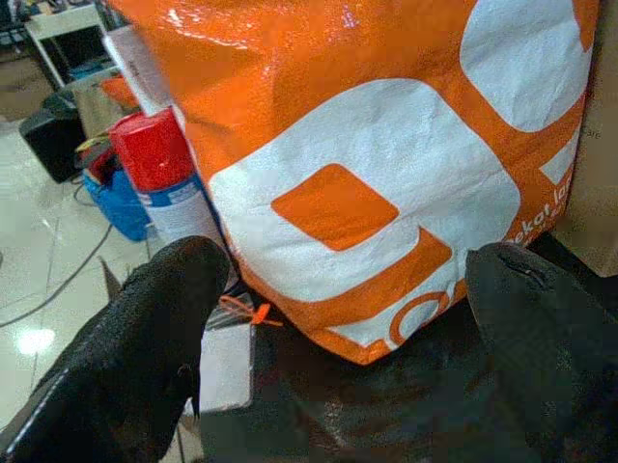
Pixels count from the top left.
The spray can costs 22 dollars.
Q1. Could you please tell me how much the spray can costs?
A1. 22 dollars

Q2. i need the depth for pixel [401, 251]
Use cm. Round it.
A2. 26 cm

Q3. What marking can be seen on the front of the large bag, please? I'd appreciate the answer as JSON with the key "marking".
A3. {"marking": "bold white rounded shapes on an orange background"}

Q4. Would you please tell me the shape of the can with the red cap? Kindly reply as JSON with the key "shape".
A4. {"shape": "cylindrical"}

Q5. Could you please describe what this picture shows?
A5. A gripper with two dark fingers is facing a shiny orange and white bag on a dark surface, with a red-capped can beside it and a cluttered, tiled room in the background.

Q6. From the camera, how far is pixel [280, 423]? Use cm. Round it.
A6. 31 cm

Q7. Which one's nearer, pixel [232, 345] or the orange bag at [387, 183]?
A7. the orange bag at [387, 183]

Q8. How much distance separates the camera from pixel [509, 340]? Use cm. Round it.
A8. 8 cm

